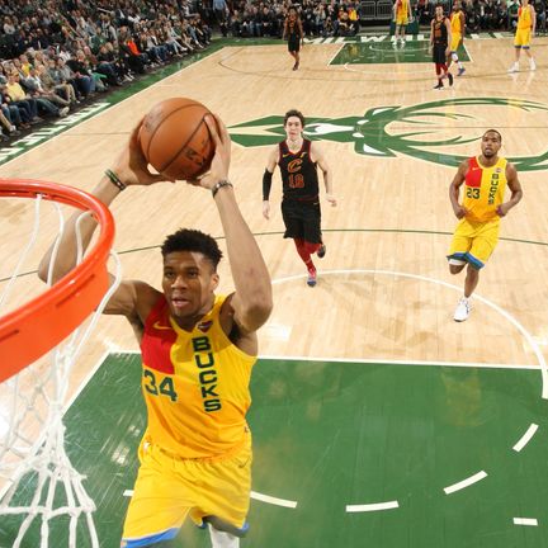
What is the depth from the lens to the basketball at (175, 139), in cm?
219.1
